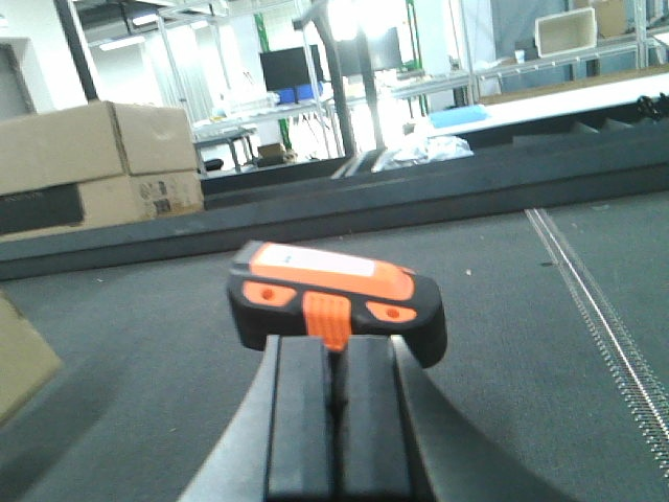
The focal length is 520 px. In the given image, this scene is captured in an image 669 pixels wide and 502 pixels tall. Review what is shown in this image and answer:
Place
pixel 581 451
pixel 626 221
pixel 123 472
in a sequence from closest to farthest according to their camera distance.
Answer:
pixel 581 451 → pixel 123 472 → pixel 626 221

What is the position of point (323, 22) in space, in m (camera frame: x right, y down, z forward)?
(-0.038, -0.731, 1.787)

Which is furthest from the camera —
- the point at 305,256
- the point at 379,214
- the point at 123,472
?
the point at 379,214

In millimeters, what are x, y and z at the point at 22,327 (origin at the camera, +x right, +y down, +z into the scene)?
(-269, 80, 451)

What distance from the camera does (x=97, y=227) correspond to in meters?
0.96

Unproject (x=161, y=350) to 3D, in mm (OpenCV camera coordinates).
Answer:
(-202, 135, 609)

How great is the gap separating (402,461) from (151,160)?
1.04 metres

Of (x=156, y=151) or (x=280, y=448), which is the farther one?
(x=156, y=151)

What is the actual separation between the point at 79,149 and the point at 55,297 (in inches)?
10.49

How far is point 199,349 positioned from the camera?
0.59 m

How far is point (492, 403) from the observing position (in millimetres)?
401

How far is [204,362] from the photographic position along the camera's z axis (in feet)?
1.83

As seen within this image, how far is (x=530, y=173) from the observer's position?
786mm

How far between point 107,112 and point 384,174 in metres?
0.53

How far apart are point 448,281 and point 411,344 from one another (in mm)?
395

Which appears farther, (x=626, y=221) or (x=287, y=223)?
(x=287, y=223)

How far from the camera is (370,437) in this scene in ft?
0.28

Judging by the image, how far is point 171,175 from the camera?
1.10 m

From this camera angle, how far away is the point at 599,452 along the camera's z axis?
33.5 cm

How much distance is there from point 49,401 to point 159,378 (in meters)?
0.12

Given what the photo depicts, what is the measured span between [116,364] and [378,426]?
23.04 inches

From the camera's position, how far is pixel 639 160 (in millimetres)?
749

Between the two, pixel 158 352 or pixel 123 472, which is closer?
pixel 123 472
